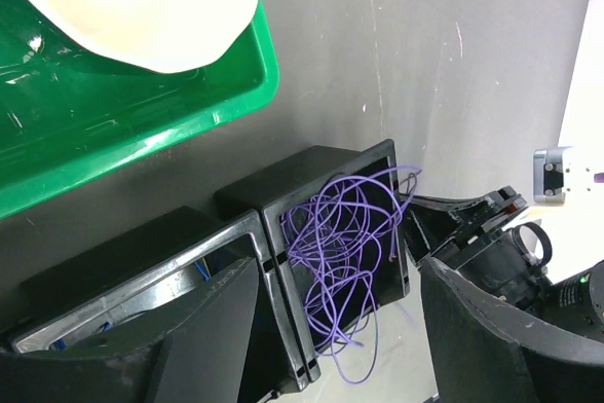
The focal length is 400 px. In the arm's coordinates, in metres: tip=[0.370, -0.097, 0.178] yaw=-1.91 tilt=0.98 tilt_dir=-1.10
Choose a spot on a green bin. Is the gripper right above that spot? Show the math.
Green bin: pixel (83, 113)
Where the gripper would land: (221, 228)
Gap right in the image ≈ -0.040 m
Gap up in the image ≈ 0.059 m
Image right, in the arm's axes = (cos(yaw), sin(yaw)) = (cos(-1.91), sin(-1.91)) = (-0.333, -0.943)
Image up, in the arm's axes = (-sin(yaw), cos(yaw)) = (0.943, -0.333)
Move = gap right × image right + gap up × image up = -0.040 × (-0.333, -0.943) + 0.059 × (0.943, -0.333) = (0.069, 0.018) m
Goal = tip + move = (0.370, -0.097) + (0.069, 0.018) = (0.439, -0.079) m
Distance to move = √(0.069² + 0.018²) = 0.071 m
Lined up (within 0.02 m)? 0.071 ≥ 0.02, so no
